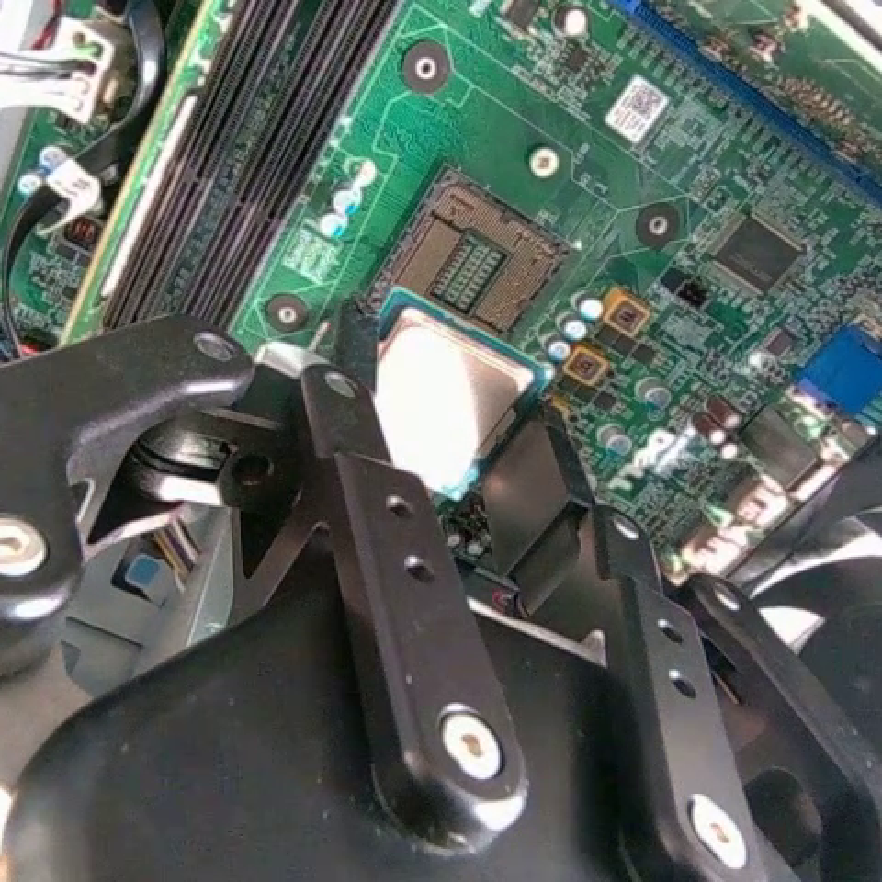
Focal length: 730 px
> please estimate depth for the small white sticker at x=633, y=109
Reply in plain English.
From the viewpoint of this photo, the small white sticker at x=633, y=109 is 18.5 centimeters away.
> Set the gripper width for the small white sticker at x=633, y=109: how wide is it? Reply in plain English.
For the small white sticker at x=633, y=109, the width is 1.3 centimeters.
